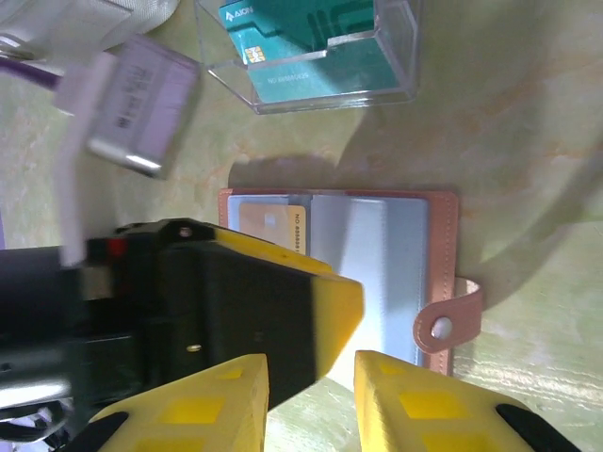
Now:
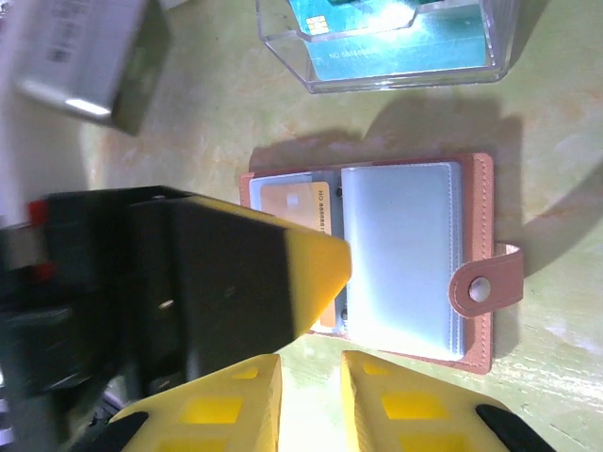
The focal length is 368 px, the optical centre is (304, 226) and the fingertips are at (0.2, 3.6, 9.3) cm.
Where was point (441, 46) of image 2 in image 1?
[356, 72]
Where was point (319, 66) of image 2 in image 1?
[261, 90]
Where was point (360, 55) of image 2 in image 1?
[293, 79]
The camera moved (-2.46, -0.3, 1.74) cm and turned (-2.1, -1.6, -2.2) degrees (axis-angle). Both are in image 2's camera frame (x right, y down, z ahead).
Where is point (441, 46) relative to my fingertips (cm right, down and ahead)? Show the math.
In image 1: (356, 72)
Lens distortion: small
With the camera's turn undone = (356, 72) rotated by (2.1, 1.6, 2.2) degrees = (374, 58)
Disparity in x = 374 - 441 = -67 px
Pixels from centre = 374 - 304 = 70 px
Depth = (focal length × move right - pixels from centre × move ahead) / disparity = (368 × (-2.46) - 70 × 1.74) / (-67) = (-905.28 - 121.8) / (-67) = -1027.08 / (-67) = 15.3 cm
Right of the camera = (x - centre x) × depth / focal length = (441 - 304) × 15.3 / 368 = 5.7 cm
Down from the camera = (y - centre y) × depth / focal length = (46 - 226) × 15.3 / 368 = -7.5 cm
Offset = (right, down, depth) - fingertips = (5.7, -7.5, 15.3) - (0.2, 3.6, 9.3) = (5.5, -11.1, 6.0) cm
Between the fingers? no
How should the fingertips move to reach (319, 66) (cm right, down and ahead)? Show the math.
In image 1: (261, 90)
Lens distortion: small
With the camera's turn undone = (261, 90) rotated by (2.1, 1.6, 2.2) degrees = (276, 73)
Disparity in x = 276 - 319 = -43 px
Pixels from centre = 276 - 304 = -28 px
Depth = (focal length × move right - pixels from centre × move ahead) / disparity = (368 × (-2.46) - (-28) × 1.74) / (-43) = (-905.28 - (-48.72)) / (-43) = -856.56 / (-43) = 19.9 cm
Right of the camera = (x - centre x) × depth / focal length = (319 - 304) × 19.9 / 368 = 0.8 cm
Down from the camera = (y - centre y) × depth / focal length = (66 - 226) × 19.9 / 368 = -8.7 cm
Offset = (right, down, depth) - fingertips = (0.8, -8.7, 19.9) - (0.2, 3.6, 9.3) = (0.6, -12.3, 10.6) cm
Between the fingers? no
